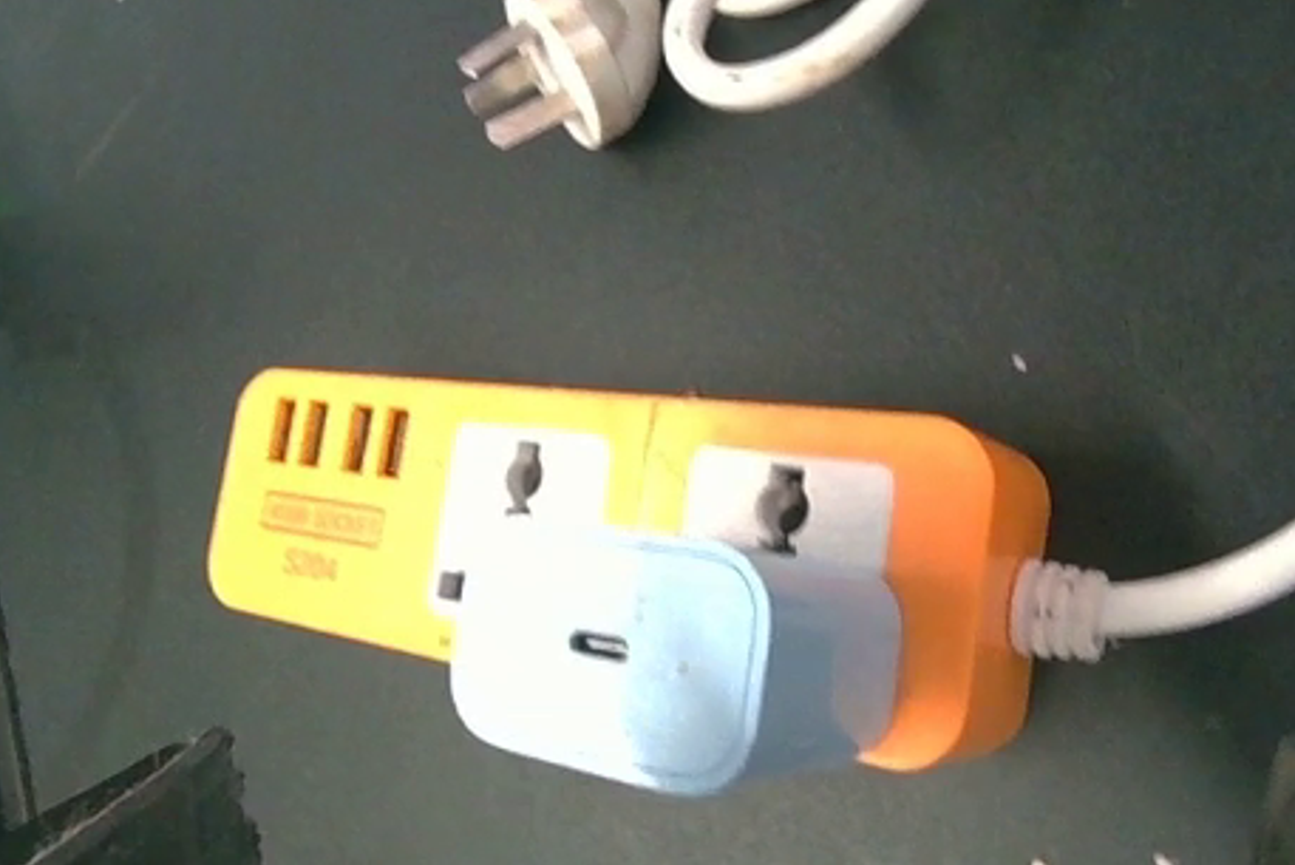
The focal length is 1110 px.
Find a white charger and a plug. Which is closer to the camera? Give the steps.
White charger: pixel (667, 665), depth ≈ 12.0 cm
Plug: pixel (573, 58), depth ≈ 20.8 cm
Compare the depths: 12.0 < 20.8
Answer: white charger
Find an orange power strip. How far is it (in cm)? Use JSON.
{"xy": [366, 480], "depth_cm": 20.5}
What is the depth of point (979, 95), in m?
0.20
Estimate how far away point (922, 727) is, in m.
0.15
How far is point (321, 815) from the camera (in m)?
0.24
